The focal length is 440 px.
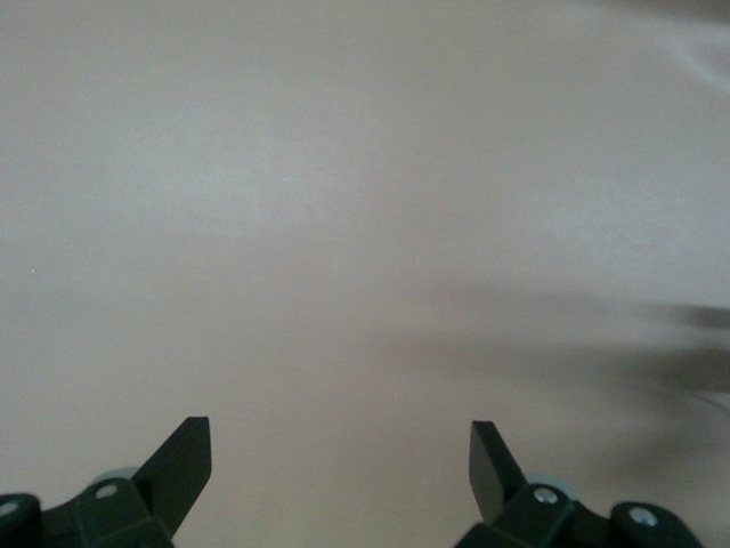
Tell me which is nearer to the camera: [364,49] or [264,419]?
[364,49]

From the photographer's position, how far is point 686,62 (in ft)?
1.97

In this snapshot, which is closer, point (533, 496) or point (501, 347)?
point (533, 496)

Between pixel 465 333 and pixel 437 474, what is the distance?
21.7 centimetres

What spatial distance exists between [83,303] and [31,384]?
148 mm

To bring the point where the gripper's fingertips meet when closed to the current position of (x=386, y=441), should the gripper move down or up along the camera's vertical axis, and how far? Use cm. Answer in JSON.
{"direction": "down", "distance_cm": 17.8}

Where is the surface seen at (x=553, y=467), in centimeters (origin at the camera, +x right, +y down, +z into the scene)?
(27.7, 28.1, 65.5)

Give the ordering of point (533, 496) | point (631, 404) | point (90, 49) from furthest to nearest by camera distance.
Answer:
point (631, 404)
point (90, 49)
point (533, 496)

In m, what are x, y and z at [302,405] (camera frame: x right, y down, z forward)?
(-0.096, 0.186, 0.648)

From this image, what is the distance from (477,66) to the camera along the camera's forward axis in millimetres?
601

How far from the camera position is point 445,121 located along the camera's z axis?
608mm

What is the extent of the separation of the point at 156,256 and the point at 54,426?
0.30 m

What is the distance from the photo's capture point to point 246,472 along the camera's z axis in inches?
25.91

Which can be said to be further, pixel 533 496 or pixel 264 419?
pixel 264 419

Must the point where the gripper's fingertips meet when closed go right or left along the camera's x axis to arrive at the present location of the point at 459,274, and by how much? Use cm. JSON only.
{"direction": "right", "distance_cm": 13.9}

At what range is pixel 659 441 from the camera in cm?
65.1

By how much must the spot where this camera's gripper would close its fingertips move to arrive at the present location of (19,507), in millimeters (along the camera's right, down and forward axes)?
(-66, -12, -68)

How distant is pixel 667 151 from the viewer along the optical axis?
611mm

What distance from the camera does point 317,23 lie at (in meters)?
0.59

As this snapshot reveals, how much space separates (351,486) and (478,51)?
2.125ft

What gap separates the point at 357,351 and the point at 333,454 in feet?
0.53

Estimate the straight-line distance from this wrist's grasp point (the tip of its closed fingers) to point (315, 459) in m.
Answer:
0.54

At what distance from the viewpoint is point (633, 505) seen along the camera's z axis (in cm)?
10.1

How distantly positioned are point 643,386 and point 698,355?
0.09 metres

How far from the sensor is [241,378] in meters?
0.64

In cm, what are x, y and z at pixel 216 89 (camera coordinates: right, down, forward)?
(-21.0, -26.0, 60.4)

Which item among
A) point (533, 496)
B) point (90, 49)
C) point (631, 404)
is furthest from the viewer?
point (631, 404)
